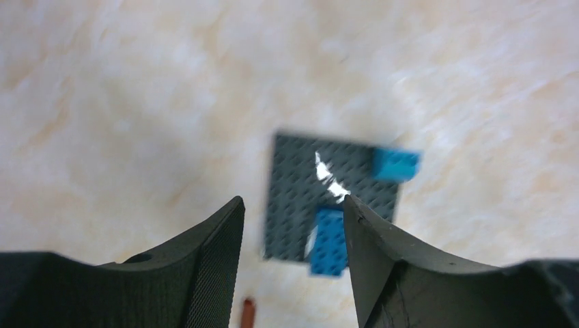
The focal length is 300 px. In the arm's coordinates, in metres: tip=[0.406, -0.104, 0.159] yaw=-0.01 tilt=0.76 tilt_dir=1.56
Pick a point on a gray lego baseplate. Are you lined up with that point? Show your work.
Gray lego baseplate: pixel (308, 187)
Going straight down, the gripper lands at: (294, 169)
Error right in the image: about 0.013 m
Error up in the image: about -0.018 m
Image right, in the arm's axes = (cos(yaw), sin(yaw)) = (cos(-0.01), sin(-0.01)) = (1.000, -0.010)
Image up, in the arm's axes = (-sin(yaw), cos(yaw)) = (0.010, 1.000)
Move = error right * image right + error up * image up = 0.013 * (1.000, -0.010) + (-0.018) * (0.010, 1.000) = (0.013, -0.018) m
Goal = tip + move = (0.406, -0.104) + (0.013, -0.018) = (0.419, -0.122) m
Length of the move = sqrt(0.013^2 + (-0.018)^2) = 0.022 m
Lined up (within 0.02 m)? 0.022 >= 0.02, so no
